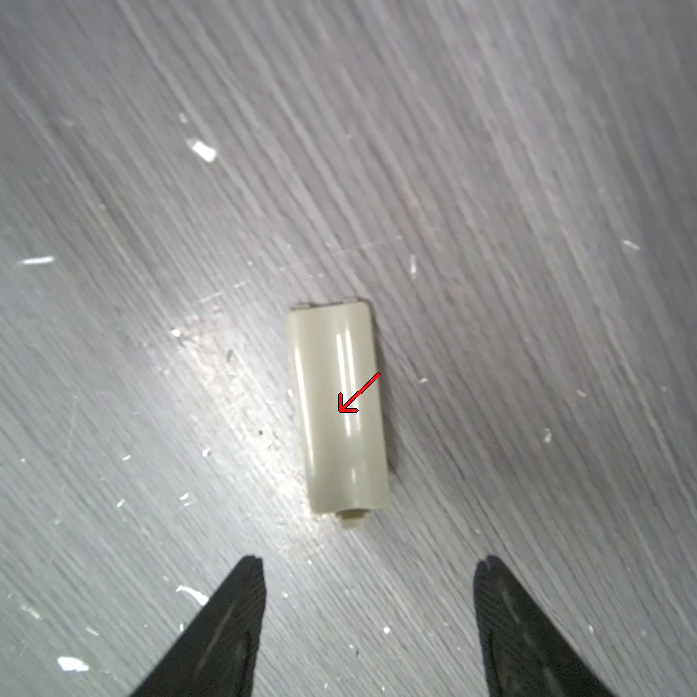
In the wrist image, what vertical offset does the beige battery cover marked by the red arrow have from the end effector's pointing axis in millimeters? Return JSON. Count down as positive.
{"down_mm": -21}
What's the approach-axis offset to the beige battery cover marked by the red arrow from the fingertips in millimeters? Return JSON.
{"estimate_mm": 35}
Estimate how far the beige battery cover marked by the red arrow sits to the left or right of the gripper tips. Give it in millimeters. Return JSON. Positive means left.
{"left_mm": 8}
